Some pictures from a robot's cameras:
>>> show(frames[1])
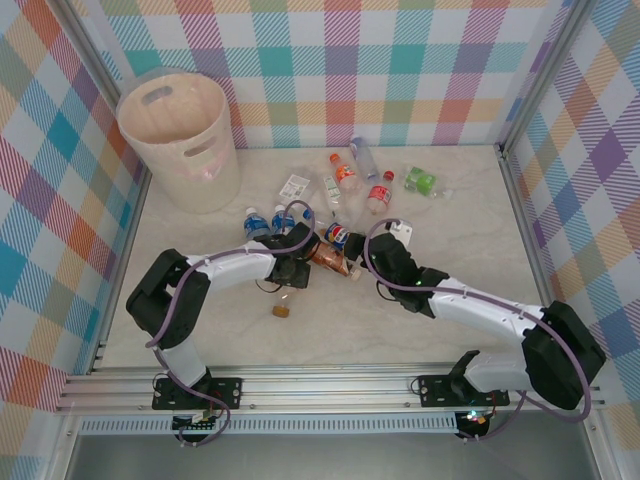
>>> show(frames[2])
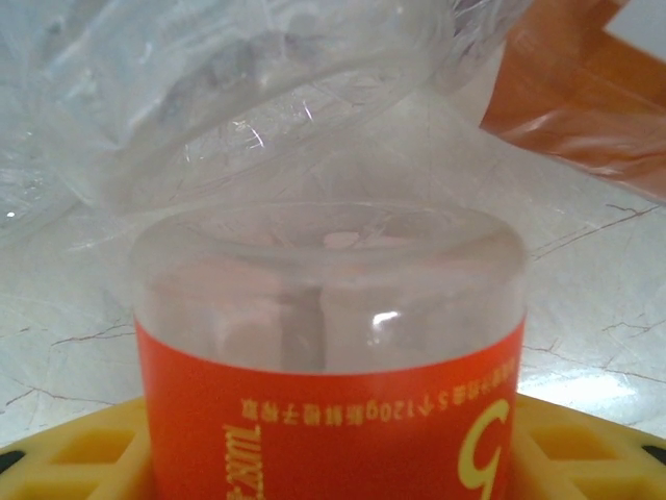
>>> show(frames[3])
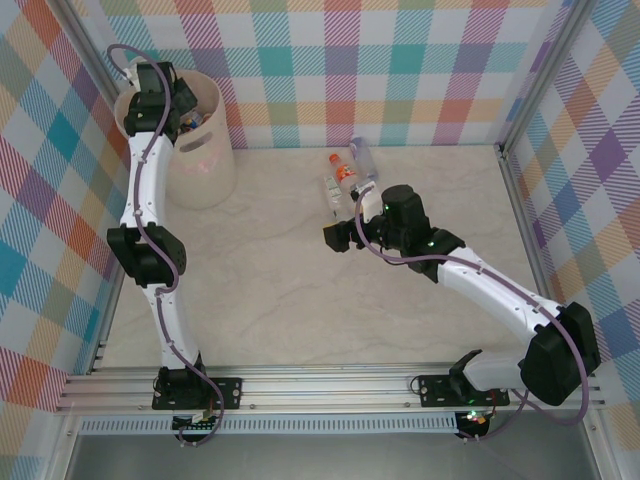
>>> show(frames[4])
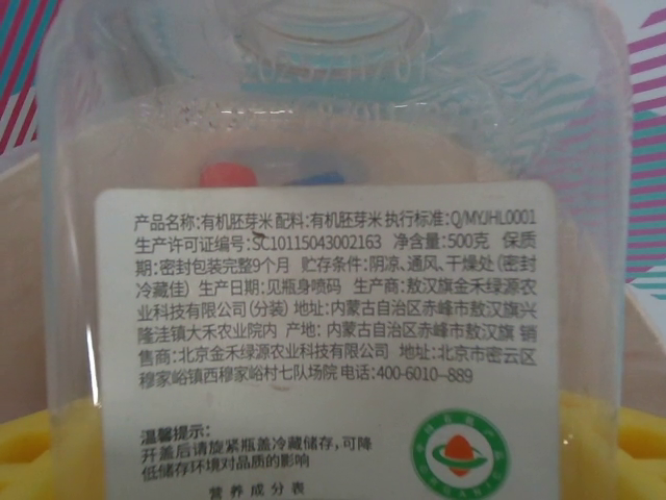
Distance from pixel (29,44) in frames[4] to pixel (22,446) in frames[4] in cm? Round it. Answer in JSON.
{"result_cm": 24}
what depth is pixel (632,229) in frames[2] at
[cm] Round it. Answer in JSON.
{"result_cm": 10}
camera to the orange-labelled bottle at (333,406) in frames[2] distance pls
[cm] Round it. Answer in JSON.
{"result_cm": 5}
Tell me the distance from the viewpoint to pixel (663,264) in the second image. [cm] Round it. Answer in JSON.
{"result_cm": 10}
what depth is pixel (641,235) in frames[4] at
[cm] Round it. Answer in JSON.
{"result_cm": 22}
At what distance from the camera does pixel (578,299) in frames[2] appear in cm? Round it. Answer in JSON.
{"result_cm": 10}
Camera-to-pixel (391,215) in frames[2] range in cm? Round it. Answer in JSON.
{"result_cm": 10}
